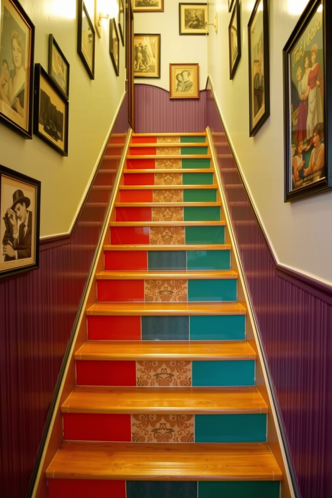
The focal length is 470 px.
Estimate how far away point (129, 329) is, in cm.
263.5
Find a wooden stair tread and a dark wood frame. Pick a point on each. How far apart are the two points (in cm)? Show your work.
Wooden stair tread: at (165, 462), depth ≈ 208.5 cm
Dark wood frame: at (36, 108), depth ≈ 197.7 cm
Difference across the image ≈ 163.0 cm
Depth difference = 208.5 - 197.7 = 10.8 cm
Total distance = sqrt(difference across the image^2 + depth difference^2) = sqrt(163.0^2 + 10.8^2) = 163.4 cm
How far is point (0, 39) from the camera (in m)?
1.66
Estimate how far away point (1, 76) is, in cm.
167.5
